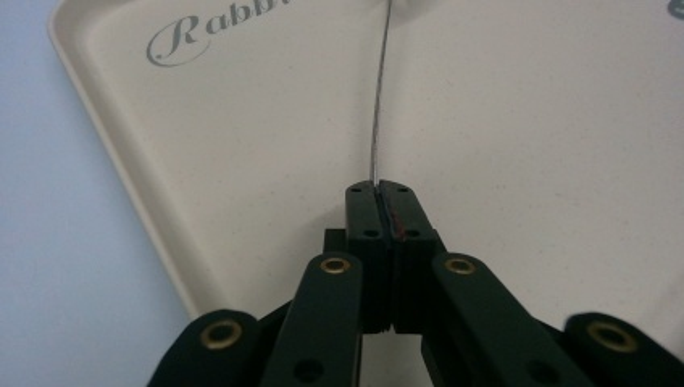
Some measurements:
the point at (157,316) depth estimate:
4.2 in
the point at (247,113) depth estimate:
5.7 in
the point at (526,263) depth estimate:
4.5 in
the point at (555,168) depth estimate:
5.2 in
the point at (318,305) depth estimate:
2.4 in
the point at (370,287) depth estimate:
3.1 in
